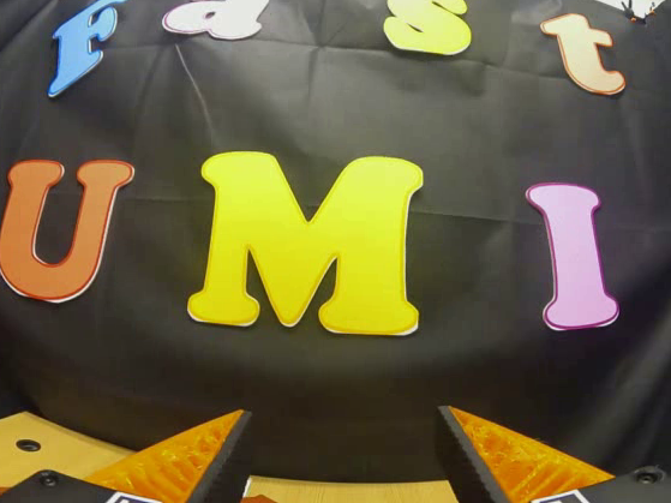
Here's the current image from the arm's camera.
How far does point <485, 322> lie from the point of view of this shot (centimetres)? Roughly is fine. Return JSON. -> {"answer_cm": 61}
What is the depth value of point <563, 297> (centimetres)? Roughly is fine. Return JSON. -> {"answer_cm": 62}
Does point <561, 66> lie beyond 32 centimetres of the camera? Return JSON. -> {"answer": true}
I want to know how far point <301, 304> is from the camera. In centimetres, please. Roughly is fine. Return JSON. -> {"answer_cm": 60}
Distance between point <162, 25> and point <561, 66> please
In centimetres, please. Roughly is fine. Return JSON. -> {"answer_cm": 98}
